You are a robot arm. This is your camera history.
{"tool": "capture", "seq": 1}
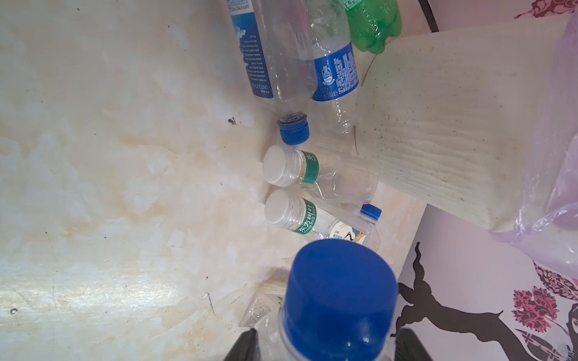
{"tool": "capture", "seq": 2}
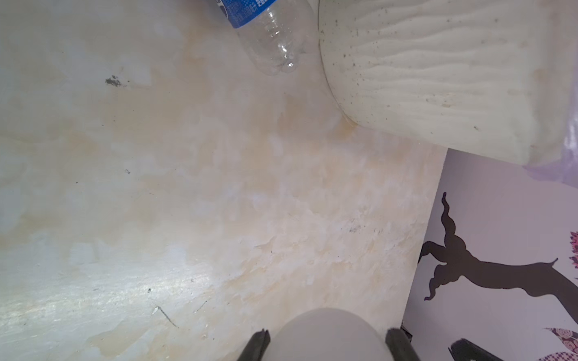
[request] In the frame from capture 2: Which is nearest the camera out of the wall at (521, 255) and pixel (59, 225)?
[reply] pixel (59, 225)
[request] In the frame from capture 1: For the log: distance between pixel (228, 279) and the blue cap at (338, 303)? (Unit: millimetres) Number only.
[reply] 284
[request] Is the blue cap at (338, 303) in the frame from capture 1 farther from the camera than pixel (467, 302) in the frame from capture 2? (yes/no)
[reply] No.
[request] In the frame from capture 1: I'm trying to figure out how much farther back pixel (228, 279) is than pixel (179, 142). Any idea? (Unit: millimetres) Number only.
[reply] 71
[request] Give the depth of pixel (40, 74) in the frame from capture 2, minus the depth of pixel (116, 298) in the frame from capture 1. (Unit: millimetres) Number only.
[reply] -67
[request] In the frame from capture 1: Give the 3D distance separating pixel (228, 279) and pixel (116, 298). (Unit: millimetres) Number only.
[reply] 108
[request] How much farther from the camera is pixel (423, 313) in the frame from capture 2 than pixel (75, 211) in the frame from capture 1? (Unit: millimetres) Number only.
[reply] 411
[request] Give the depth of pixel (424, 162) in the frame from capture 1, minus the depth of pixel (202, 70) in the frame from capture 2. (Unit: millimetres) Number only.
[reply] 79
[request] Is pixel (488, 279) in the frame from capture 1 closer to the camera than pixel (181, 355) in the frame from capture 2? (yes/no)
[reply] No.
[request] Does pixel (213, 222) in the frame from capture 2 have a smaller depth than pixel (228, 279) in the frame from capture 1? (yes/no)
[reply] Yes.
